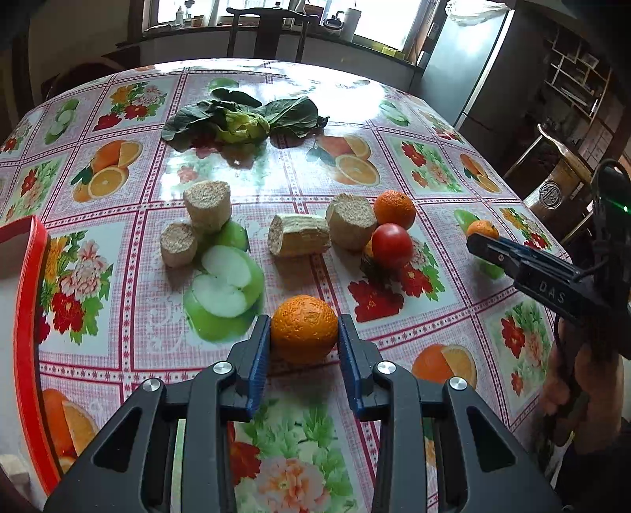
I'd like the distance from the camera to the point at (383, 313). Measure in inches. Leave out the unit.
5.9

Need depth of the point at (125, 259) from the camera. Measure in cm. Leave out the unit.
13.0

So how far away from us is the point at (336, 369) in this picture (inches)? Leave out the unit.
4.9

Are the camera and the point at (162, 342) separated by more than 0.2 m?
No

